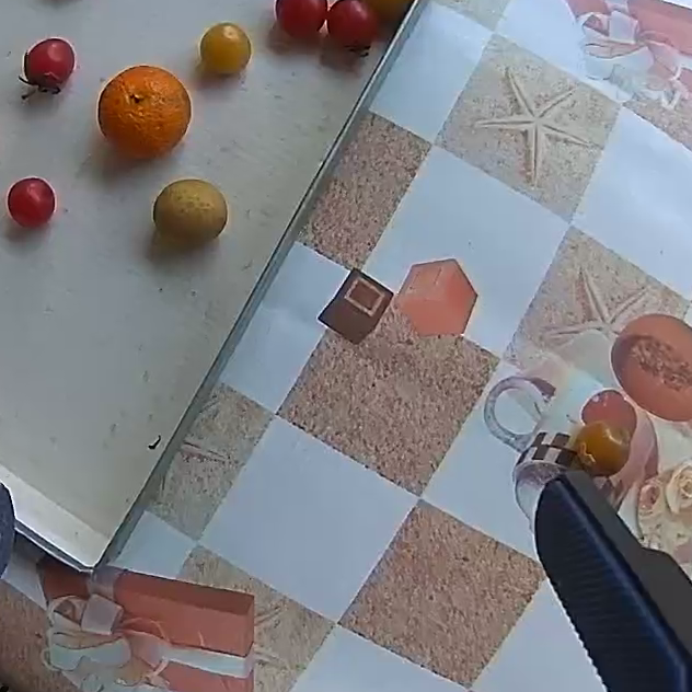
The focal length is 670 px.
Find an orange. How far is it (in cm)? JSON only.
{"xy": [146, 108], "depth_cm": 24.6}
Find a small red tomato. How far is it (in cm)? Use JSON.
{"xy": [298, 4], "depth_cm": 26.0}
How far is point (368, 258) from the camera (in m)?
0.267
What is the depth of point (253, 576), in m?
0.256
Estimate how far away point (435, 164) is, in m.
0.268
